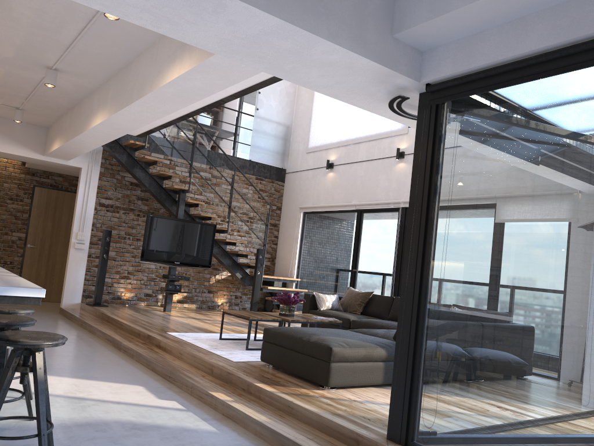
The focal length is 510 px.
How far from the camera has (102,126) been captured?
5.62m

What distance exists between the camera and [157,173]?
27.2 feet

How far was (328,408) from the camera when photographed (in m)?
3.49

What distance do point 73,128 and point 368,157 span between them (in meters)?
4.59

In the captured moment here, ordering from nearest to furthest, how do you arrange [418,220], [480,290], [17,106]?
1. [480,290]
2. [418,220]
3. [17,106]

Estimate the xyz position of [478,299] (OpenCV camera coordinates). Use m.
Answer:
(0.94, 0.35, 2.65)

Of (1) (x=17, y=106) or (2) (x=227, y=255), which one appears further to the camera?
(2) (x=227, y=255)

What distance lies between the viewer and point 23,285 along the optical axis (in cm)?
228

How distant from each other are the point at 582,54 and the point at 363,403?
103 inches

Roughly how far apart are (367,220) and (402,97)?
565 cm

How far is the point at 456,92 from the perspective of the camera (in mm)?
2821

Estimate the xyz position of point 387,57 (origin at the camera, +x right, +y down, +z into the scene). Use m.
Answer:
(0.49, -0.94, 2.80)

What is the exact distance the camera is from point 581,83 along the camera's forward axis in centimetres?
237

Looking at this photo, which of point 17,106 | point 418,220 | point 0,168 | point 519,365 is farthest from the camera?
point 0,168

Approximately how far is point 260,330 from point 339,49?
5.30 m

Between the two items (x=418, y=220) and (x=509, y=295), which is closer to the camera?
(x=509, y=295)

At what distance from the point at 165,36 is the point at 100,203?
4.99 m

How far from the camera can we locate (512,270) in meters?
2.52

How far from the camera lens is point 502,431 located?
2452 millimetres

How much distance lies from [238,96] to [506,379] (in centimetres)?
402

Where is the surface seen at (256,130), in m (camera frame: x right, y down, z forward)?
(-0.80, -1.99, 10.17)

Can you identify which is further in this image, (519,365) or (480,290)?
(480,290)

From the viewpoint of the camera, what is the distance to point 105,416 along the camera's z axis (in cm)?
344
